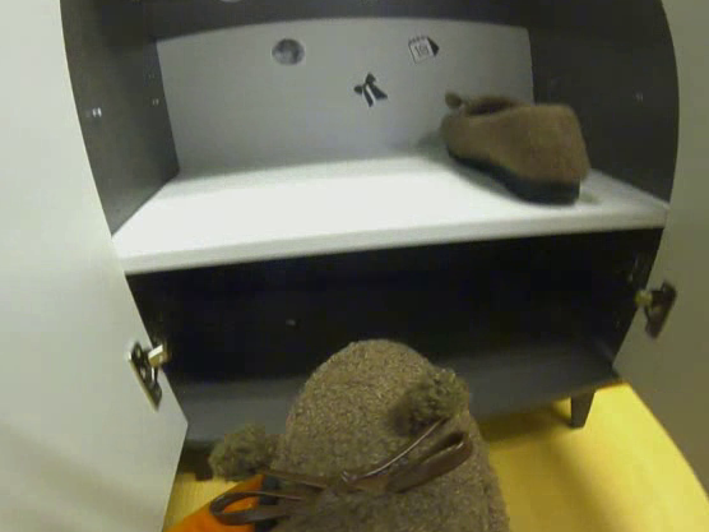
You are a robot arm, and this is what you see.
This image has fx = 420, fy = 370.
Looking at pixel (387,237) and pixel (487,98), the one further back is pixel (487,98).
Measured from the camera, the farther of pixel (440,239) and pixel (288,531) is pixel (440,239).
The additional distance from the camera to pixel (597,222), beyond pixel (84,430), is 5 inches.
The range from the camera to pixel (481,153) is 14 inches.
